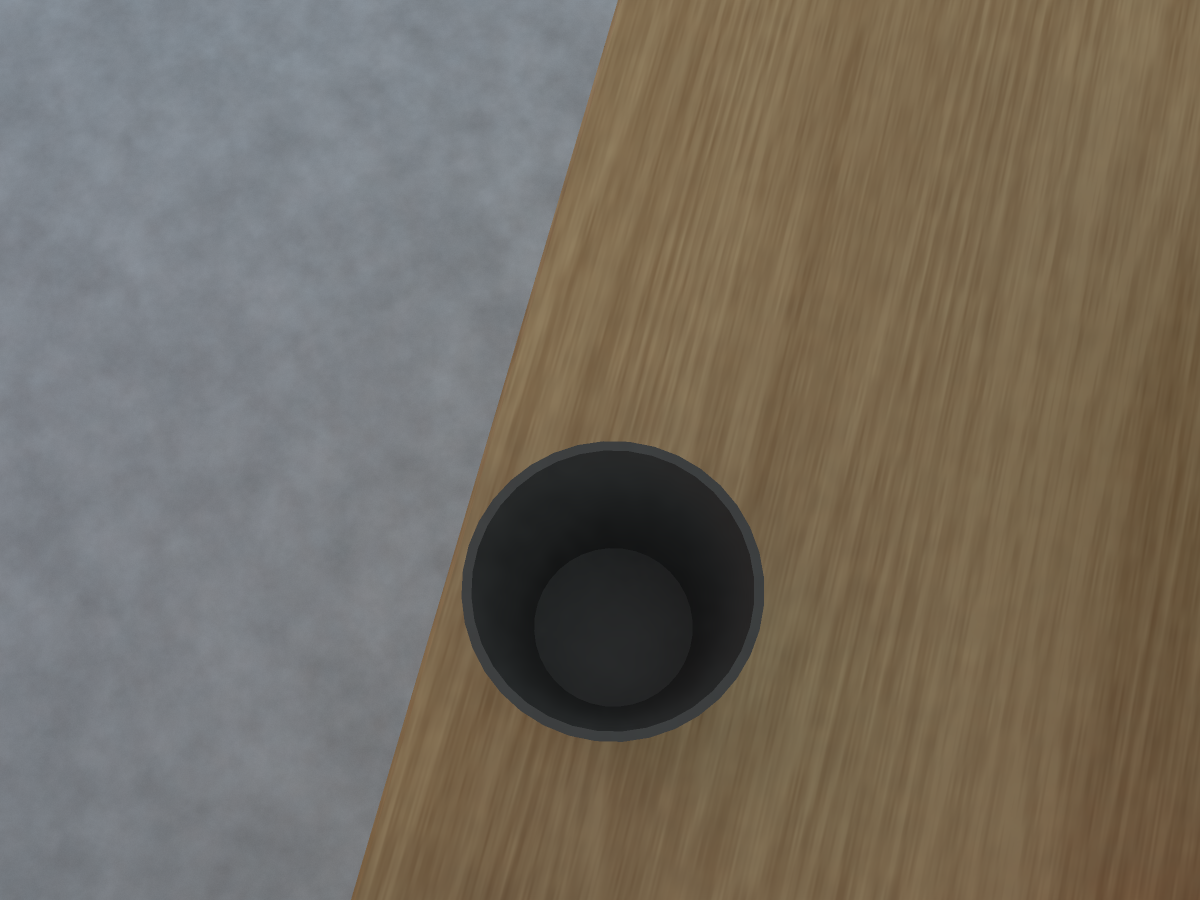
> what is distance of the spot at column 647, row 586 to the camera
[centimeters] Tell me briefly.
Maybe 50.2 centimetres.
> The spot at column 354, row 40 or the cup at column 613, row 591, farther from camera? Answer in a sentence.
The more distant is the spot at column 354, row 40.
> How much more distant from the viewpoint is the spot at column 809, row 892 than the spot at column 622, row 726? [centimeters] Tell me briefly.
Approximately 6.3 centimetres.
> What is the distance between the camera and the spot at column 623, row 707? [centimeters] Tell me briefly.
Close to 48.4 centimetres.
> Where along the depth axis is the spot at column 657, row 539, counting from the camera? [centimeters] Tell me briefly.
48.5 centimetres, roughly.
